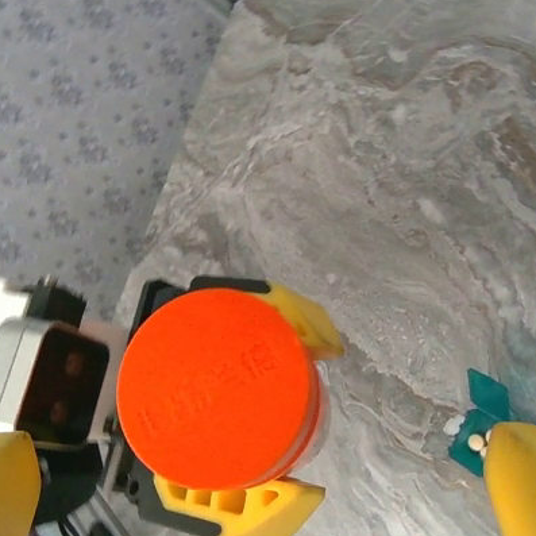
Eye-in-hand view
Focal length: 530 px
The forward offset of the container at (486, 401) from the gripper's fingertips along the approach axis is 20 centimetres.
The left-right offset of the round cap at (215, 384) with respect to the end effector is 1 centimetre left.
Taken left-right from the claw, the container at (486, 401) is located 15 centimetres right.
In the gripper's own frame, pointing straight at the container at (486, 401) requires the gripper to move down.
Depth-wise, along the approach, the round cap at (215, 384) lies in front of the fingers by 3 centimetres.
